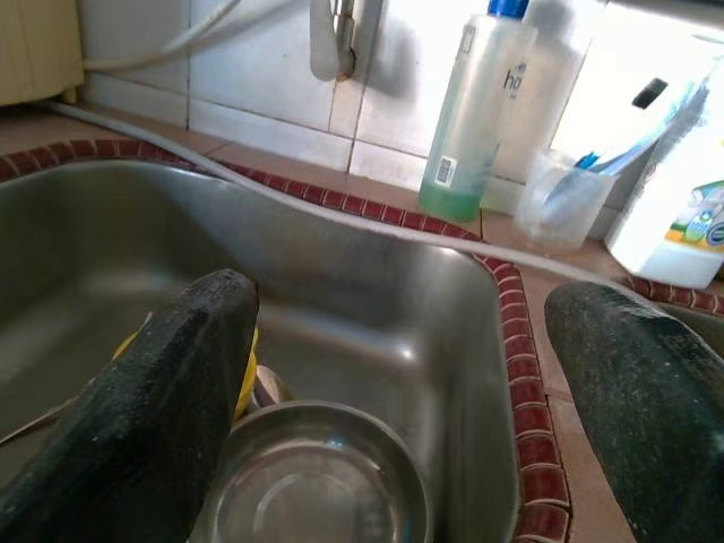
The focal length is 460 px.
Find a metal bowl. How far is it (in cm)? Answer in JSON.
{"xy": [315, 472], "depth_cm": 33.9}
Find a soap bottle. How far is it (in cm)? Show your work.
Pixel: (496, 44)
Opposite edges: (445, 97), (508, 116)
Apparent span = √((508 − 445)² + (116 − 97)²) = 66 px
Physical span ≈ 5.6 cm
Depth = focal length × physical span / apparent span = 460 × 5.6 / 66 = 39.0 cm
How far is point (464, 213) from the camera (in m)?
0.43
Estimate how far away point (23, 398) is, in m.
0.36
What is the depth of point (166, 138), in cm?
47.1
